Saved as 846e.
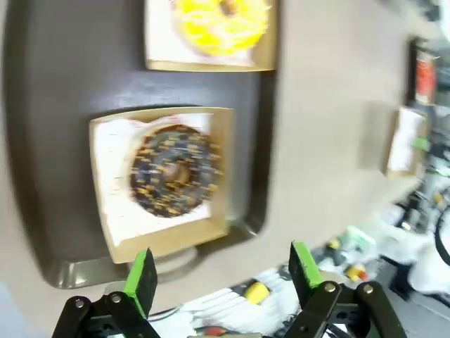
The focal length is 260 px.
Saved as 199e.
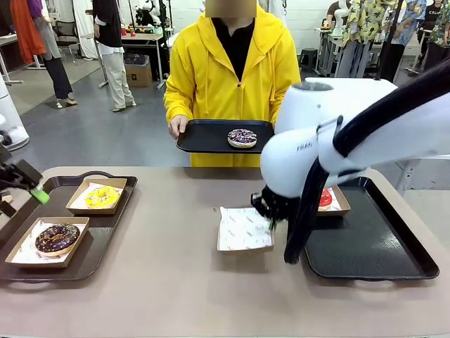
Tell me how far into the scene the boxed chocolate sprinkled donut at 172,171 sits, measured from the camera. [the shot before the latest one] ~236 mm.
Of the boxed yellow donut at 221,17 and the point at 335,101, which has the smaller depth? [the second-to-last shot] The boxed yellow donut at 221,17.
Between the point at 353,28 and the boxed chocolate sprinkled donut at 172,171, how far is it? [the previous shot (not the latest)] ~387 mm.
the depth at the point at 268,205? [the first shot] ~330 mm.
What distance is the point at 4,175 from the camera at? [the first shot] ~184 mm.
